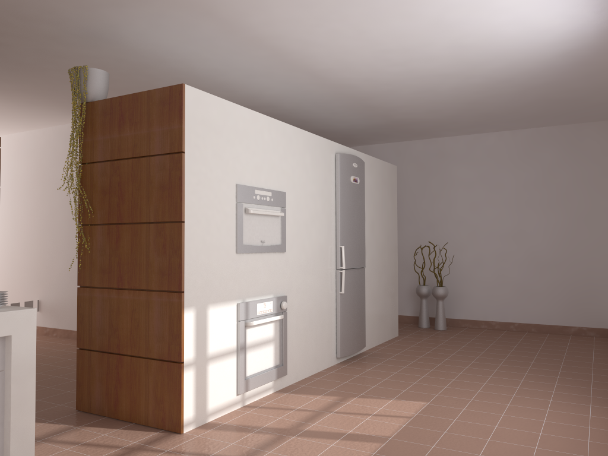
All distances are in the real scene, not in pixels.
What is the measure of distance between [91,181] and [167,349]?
121 cm

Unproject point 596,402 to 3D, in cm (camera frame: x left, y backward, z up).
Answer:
(-197, -355, -117)

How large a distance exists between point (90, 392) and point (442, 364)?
293 centimetres

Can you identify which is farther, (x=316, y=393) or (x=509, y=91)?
(x=509, y=91)

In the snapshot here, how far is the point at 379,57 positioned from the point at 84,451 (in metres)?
3.27

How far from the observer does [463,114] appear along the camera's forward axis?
5785 mm

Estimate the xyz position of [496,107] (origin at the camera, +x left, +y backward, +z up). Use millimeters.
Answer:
(-2002, -5489, 1260)

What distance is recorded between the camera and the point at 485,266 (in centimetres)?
671

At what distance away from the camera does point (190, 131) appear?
308 cm

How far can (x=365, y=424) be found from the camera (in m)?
3.13

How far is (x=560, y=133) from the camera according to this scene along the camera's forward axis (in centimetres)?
633

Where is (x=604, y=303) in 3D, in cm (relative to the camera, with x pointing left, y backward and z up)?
(-346, -606, -86)

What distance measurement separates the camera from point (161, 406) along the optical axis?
305 centimetres

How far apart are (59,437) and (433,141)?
5686mm

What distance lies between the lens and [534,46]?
3802 millimetres

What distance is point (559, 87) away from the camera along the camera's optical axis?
481 centimetres

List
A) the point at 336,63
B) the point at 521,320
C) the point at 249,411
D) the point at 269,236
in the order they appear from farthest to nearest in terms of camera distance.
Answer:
the point at 521,320
the point at 336,63
the point at 269,236
the point at 249,411

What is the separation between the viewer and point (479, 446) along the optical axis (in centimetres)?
277

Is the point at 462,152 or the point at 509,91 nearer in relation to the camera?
the point at 509,91

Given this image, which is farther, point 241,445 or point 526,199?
point 526,199

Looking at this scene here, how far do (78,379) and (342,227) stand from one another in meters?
2.47

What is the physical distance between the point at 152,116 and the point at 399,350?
11.3 feet

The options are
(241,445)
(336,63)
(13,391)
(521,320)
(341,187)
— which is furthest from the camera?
(521,320)
